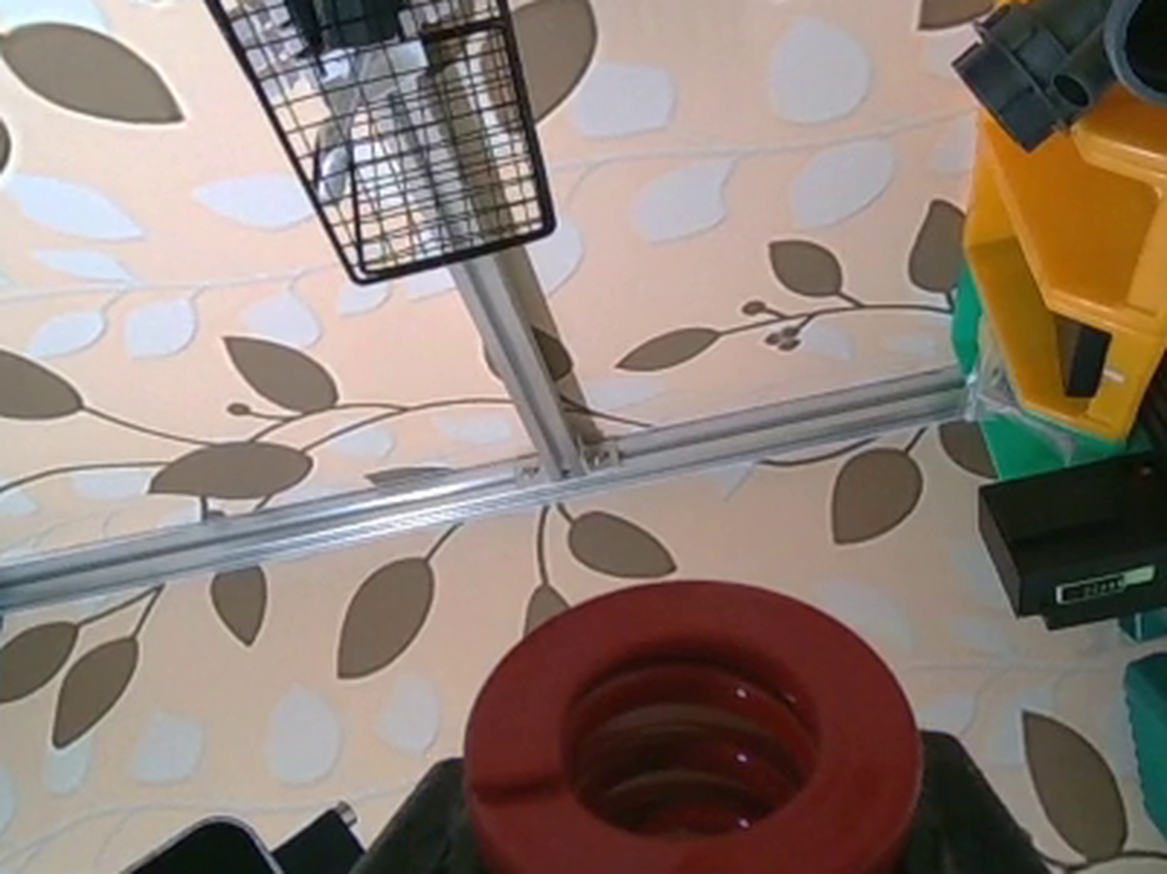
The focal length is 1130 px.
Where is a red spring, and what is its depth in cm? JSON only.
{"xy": [695, 750], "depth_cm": 9.5}
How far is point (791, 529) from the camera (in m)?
0.915
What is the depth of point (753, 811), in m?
0.097
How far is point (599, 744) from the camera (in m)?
0.090
